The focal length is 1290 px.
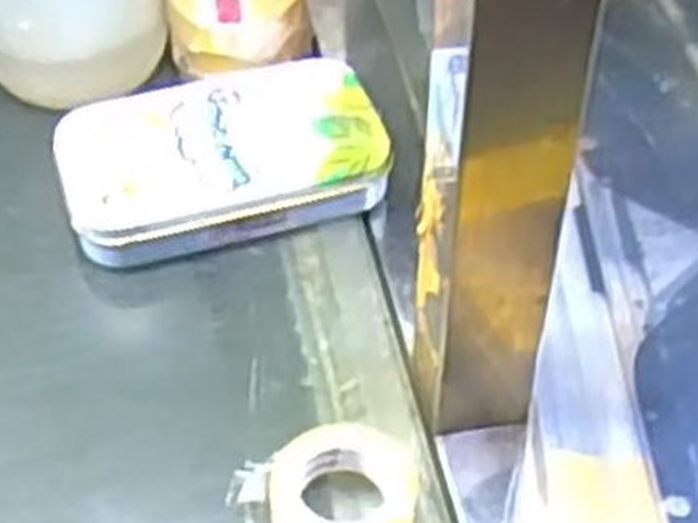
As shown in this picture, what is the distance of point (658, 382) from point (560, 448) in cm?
4.0

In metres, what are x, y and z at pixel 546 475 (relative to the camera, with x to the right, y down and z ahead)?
(0.056, 0.061, 0.367)

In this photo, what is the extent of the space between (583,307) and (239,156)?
12.3cm

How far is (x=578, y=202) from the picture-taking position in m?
0.444

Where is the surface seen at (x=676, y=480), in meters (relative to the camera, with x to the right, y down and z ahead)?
(0.092, 0.062, 0.365)

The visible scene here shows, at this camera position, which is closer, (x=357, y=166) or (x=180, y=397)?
(x=180, y=397)

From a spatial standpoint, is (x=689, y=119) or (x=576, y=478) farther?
(x=689, y=119)

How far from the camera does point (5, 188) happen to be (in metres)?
0.453

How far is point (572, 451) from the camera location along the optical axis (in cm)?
37.3

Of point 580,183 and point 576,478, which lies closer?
point 576,478

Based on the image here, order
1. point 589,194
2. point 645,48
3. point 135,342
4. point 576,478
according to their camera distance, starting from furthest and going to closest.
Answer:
point 645,48 > point 589,194 > point 135,342 > point 576,478

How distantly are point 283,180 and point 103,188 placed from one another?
5.9cm

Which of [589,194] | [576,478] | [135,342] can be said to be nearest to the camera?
[576,478]

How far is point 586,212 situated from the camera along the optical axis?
0.442 metres

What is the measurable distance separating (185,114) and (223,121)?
0.047ft

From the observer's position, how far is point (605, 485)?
365 mm

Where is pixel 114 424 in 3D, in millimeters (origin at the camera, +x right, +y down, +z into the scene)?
(-71, 49, 383)

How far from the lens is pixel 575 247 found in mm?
431

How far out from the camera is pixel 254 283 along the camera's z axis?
16.74 inches

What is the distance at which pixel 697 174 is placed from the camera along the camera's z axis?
0.457 metres

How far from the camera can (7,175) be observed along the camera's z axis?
457 mm

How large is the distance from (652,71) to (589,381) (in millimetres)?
156

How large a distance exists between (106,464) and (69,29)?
0.159 meters
